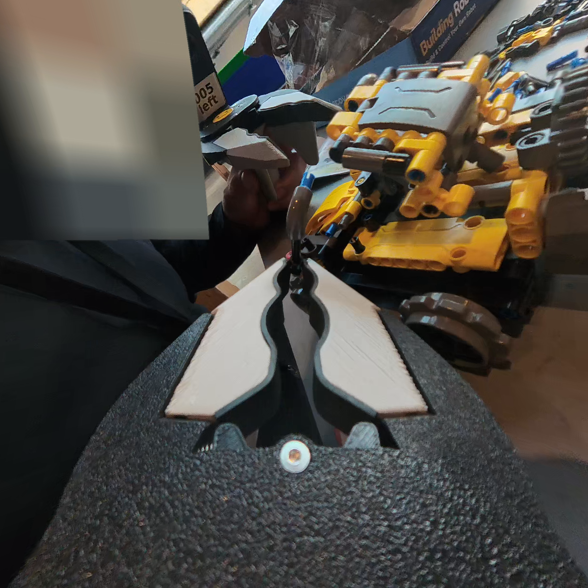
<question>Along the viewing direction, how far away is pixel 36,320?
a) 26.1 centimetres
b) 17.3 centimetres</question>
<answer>b</answer>
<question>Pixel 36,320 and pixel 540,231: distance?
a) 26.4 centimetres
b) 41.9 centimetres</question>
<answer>a</answer>
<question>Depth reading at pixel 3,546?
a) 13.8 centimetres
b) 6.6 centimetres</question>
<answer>a</answer>
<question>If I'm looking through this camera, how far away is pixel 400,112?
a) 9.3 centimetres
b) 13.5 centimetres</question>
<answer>a</answer>
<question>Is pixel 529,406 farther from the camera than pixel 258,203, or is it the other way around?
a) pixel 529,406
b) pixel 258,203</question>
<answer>b</answer>
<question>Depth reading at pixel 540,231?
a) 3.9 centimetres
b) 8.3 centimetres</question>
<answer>b</answer>
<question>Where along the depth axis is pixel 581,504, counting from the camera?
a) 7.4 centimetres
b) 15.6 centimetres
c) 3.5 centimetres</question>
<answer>a</answer>
